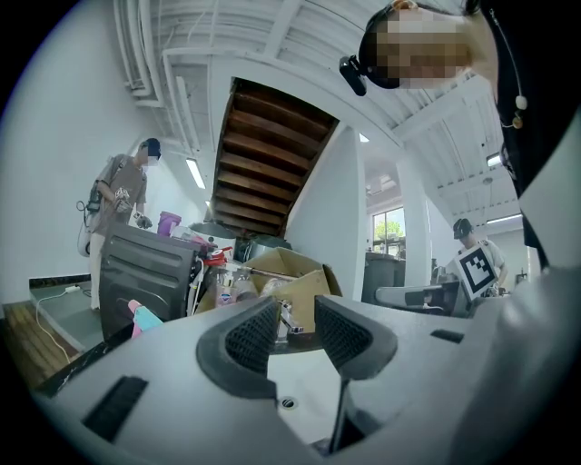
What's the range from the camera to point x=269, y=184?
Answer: About 195.7 cm
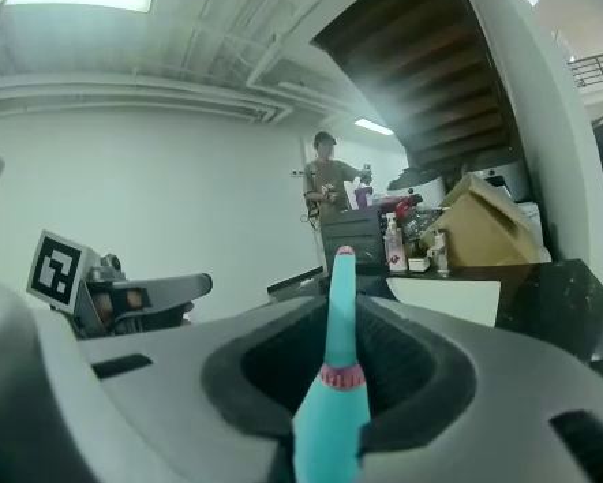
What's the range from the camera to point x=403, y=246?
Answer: About 82.7 cm
